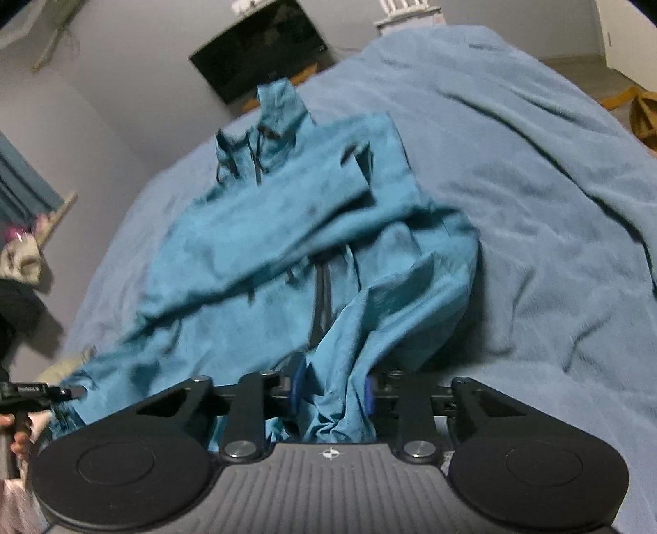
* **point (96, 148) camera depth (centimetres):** 193
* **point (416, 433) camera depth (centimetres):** 6
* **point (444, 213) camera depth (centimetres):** 36
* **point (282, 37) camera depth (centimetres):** 155
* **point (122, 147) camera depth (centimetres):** 219
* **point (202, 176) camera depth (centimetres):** 97
